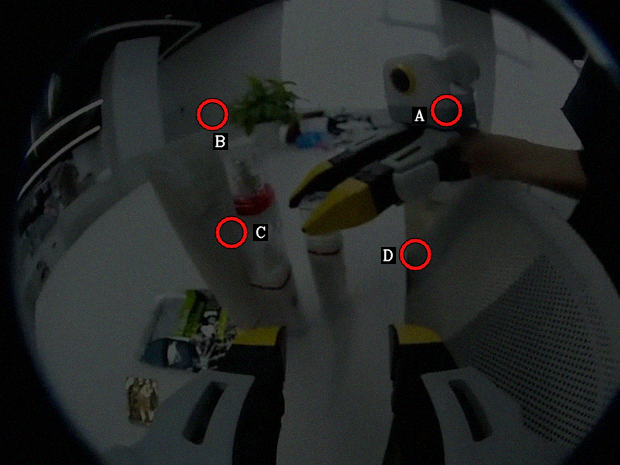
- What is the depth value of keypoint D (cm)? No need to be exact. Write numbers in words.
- Twenty-seven centimetres
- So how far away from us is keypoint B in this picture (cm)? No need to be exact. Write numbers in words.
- Two hundred centimetres
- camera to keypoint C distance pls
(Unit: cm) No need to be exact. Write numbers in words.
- Twelve centimetres
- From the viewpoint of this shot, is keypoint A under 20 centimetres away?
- Yes
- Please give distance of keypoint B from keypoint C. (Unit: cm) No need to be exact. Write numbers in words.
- Two hundred eighty-eight centimetres
